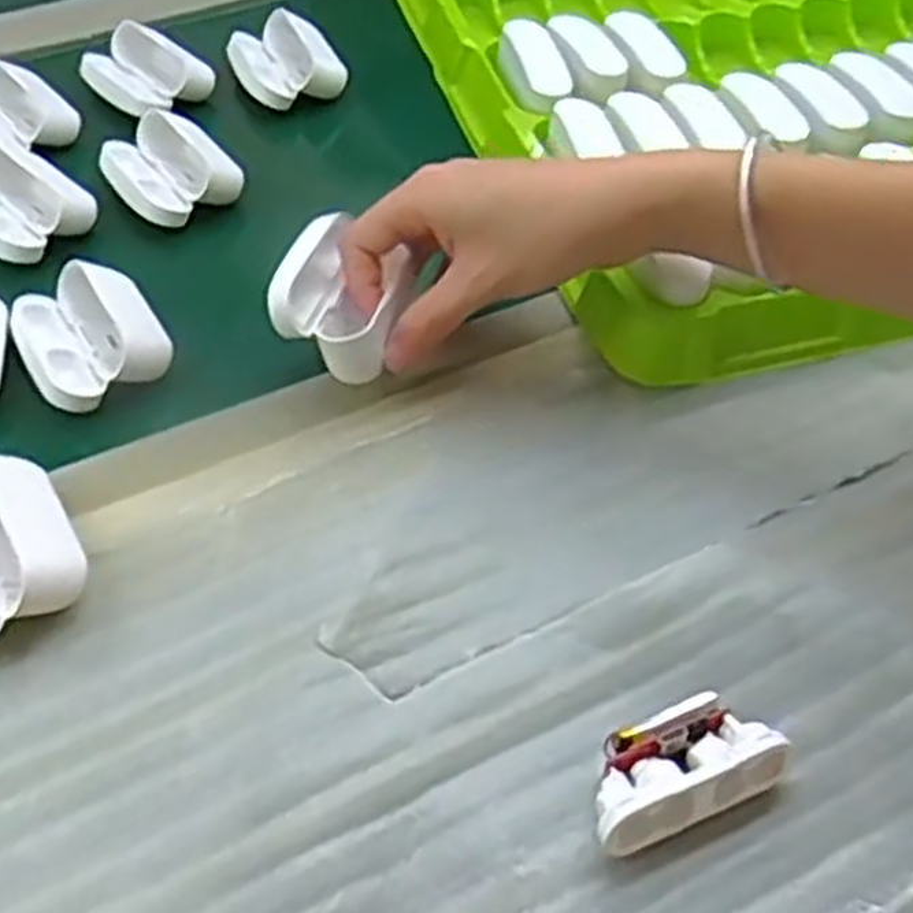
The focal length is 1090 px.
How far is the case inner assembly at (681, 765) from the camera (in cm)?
32.1
